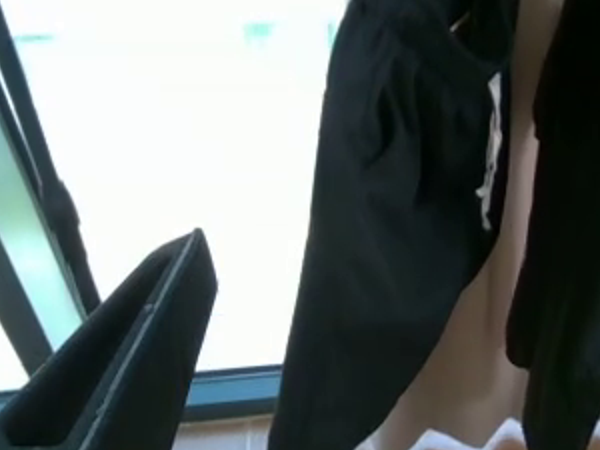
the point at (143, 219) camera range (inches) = 53.7
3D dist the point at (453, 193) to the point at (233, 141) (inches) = 26.9
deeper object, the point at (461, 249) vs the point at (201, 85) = point at (201, 85)
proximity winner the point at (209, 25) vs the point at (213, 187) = point at (209, 25)
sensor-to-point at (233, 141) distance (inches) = 48.8
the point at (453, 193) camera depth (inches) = 24.4
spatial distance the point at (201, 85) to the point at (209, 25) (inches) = 4.2
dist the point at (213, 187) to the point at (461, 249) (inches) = 28.6
